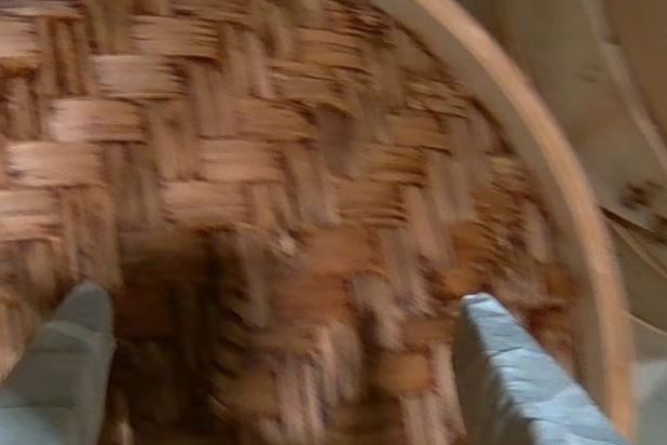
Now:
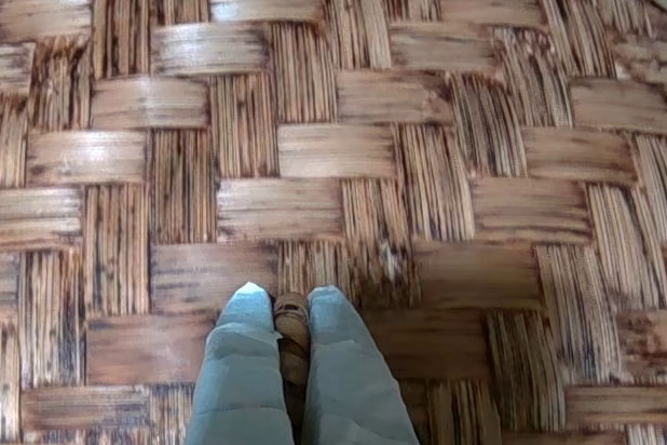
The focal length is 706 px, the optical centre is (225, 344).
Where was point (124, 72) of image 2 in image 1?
[75, 93]
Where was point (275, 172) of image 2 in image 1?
[202, 176]
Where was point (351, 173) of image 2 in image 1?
[255, 177]
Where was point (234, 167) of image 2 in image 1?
[171, 172]
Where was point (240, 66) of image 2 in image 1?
[166, 93]
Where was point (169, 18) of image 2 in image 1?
[104, 49]
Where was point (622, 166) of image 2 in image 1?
[421, 172]
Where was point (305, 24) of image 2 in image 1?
[209, 60]
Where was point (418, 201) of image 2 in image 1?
[302, 198]
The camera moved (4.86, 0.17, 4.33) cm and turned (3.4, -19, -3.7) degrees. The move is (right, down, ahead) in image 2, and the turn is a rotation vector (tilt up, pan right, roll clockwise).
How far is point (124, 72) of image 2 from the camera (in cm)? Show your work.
Match in image 1: (75, 93)
Lens distortion: small
With the camera's turn undone = (75, 93) rotated by (-3.4, 19, 3.7) degrees = (327, 141)
Shift in x = 327 - 124 = 203 px
Pixels from centre = 327 - 225 = 102 px
Depth = (focal length * move right - pixels from centre * move ahead) / shift = (706 * 4.86 - 102 * 4.33) / 203 = (3431.16 - 441.66) / 203 = 2989.5 / 203 = 14.7 cm
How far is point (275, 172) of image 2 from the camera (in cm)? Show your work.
Match in image 1: (202, 176)
Lens distortion: small
With the camera's turn undone = (202, 176) rotated by (-3.4, 19, 3.7) degrees = (452, 220)
Shift in x = 452 - 275 = 177 px
Pixels from centre = 452 - 225 = 227 px
Depth = (focal length * move right - pixels from centre * move ahead) / shift = (706 * 4.86 - 227 * 4.33) / 177 = (3431.16 - 982.91) / 177 = 2448.25 / 177 = 13.8 cm
